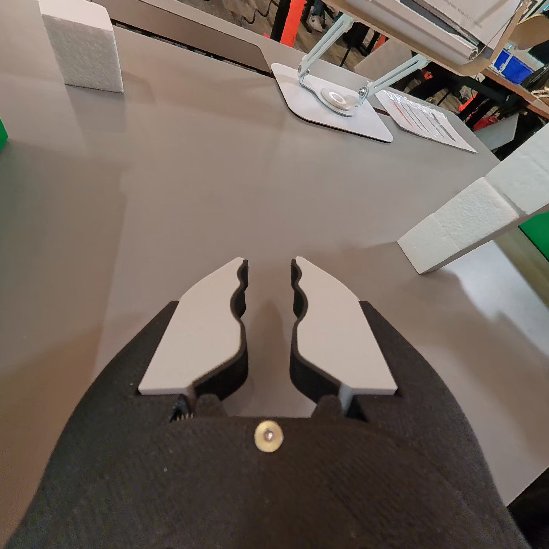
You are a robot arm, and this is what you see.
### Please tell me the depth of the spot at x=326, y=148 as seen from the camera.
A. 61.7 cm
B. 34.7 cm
B

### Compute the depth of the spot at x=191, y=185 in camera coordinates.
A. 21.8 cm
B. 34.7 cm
A

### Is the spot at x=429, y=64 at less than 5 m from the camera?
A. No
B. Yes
B

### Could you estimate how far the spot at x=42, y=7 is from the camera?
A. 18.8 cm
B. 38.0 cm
A

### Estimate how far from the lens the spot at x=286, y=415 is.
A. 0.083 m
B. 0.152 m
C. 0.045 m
B

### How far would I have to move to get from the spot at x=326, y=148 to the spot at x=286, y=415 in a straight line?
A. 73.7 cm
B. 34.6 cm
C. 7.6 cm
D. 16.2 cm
B

